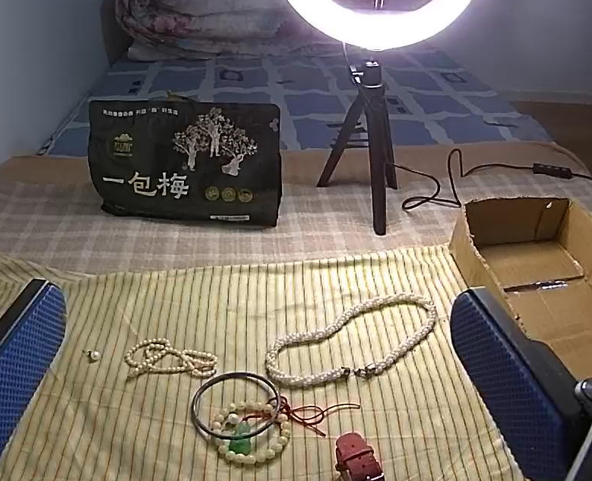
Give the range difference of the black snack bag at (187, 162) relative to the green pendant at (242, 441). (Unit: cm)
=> 18.9 centimeters
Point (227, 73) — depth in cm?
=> 107.2 centimeters
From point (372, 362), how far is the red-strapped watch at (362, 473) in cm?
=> 14.1 centimeters
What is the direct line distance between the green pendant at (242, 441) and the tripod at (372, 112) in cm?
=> 38.2 centimeters
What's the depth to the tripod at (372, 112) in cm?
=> 52.8 centimeters
